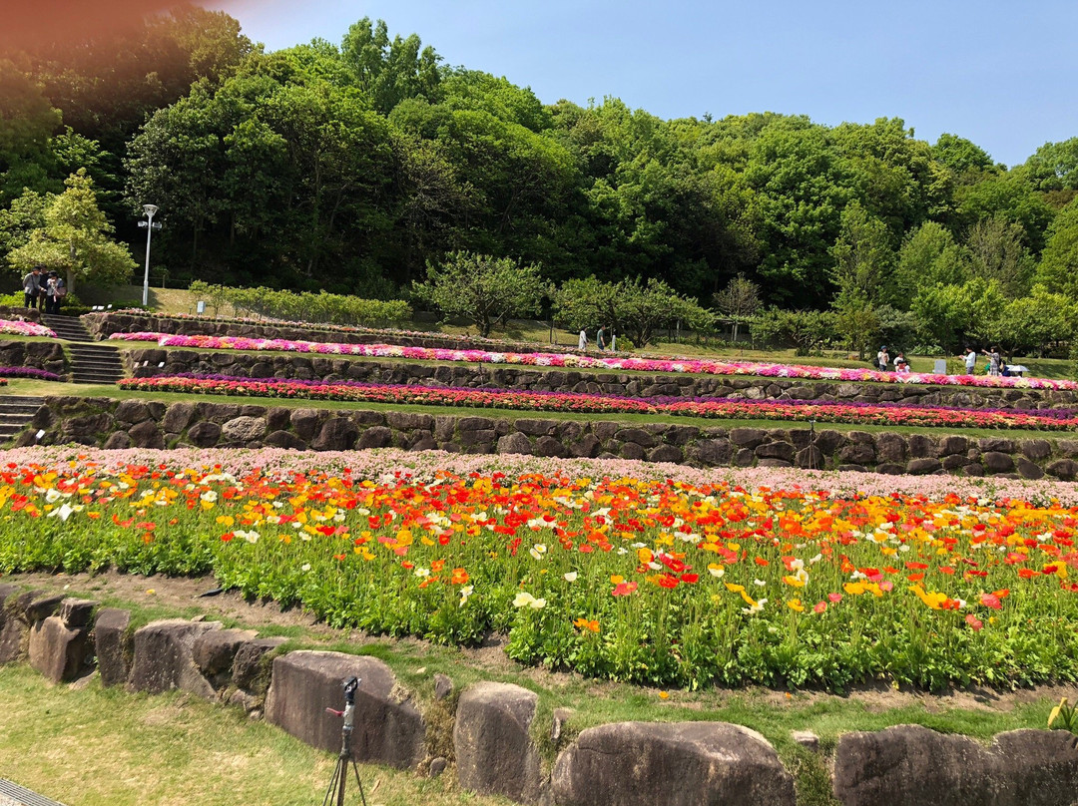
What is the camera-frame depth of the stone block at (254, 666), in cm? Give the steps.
Opposite edges: (272, 637), (246, 690)
Physical size across the view ≈ 28.8 cm
Size in pixels = √((272 - 246)² + (690 - 637)²) = 59 px
Focal length ≈ 670 px
Depth = focal length × physical size / size in pixels = 670 × 28.8 / 59 = 327.1 cm
